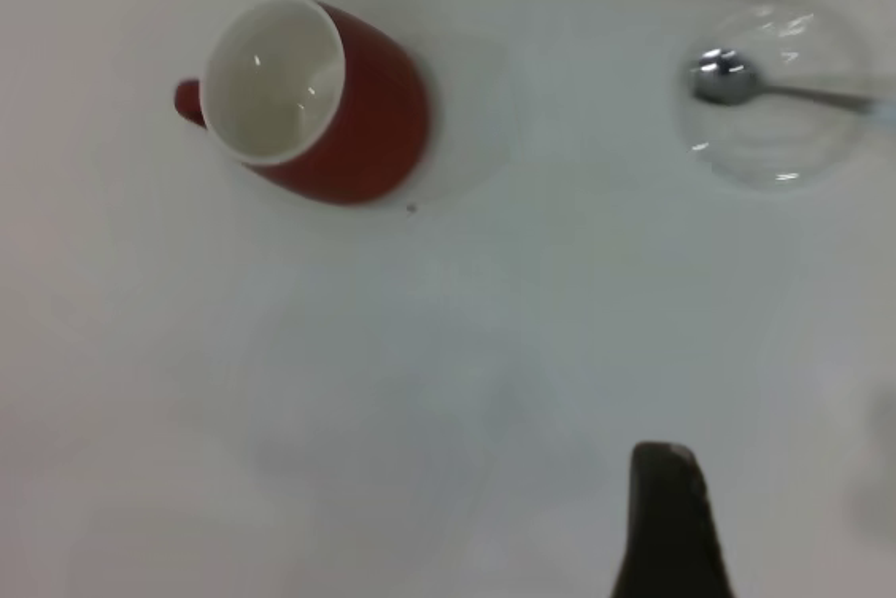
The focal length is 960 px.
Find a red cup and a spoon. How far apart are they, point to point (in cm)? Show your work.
Red cup: at (308, 96), depth ≈ 53.0 cm
Spoon: at (725, 78), depth ≈ 46.4 cm
Gap in the image plane ≈ 21.2 cm
Depth gap = 53.0 - 46.4 = 6.6 cm
Distance = √(gap in the image plane² + depth gap²) = √(21.2² + 6.6²) = 22.2 cm
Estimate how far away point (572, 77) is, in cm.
49.7
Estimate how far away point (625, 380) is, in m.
0.46
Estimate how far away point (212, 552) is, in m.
0.53
